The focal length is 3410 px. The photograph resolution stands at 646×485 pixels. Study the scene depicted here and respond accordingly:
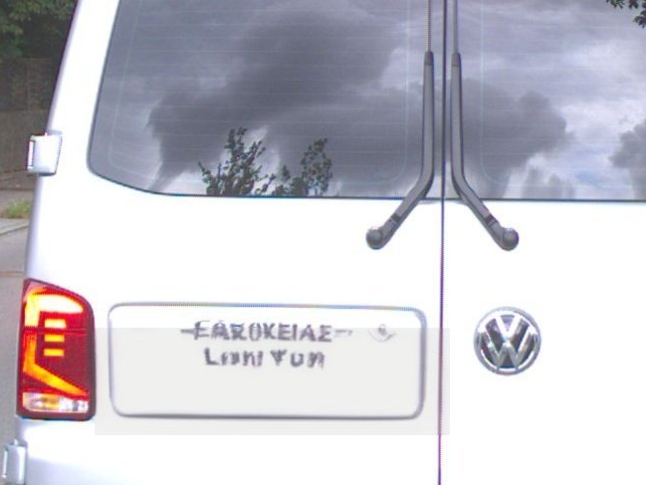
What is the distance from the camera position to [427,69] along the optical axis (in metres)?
6.88

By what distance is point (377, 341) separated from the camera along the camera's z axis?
701 cm

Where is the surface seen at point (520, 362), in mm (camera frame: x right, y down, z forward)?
(393, 236, 6815)

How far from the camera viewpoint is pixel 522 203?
6879mm

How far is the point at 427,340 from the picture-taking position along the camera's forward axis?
6872 millimetres

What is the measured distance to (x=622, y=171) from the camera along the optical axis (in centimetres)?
677

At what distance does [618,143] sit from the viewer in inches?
269

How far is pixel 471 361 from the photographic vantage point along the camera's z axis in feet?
22.4

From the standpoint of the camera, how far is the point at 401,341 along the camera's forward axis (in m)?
6.98

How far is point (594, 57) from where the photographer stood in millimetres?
6784
